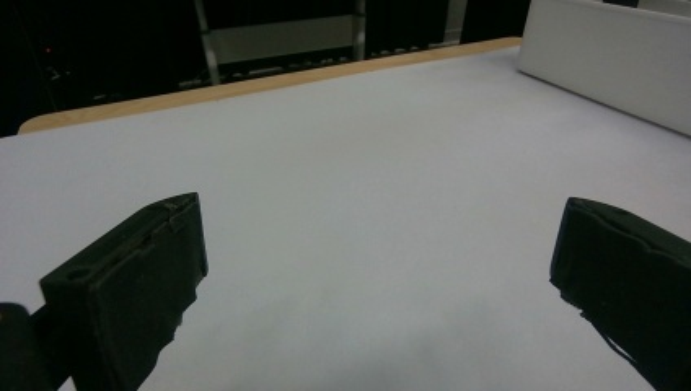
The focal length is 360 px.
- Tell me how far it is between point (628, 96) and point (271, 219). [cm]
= 38.0
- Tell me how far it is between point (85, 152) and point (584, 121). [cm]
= 47.1
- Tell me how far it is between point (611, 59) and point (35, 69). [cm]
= 145.7
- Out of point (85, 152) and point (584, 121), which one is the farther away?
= point (584, 121)
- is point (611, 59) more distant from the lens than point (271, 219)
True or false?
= True
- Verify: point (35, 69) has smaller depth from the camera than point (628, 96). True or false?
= False
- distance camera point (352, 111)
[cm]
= 37.1
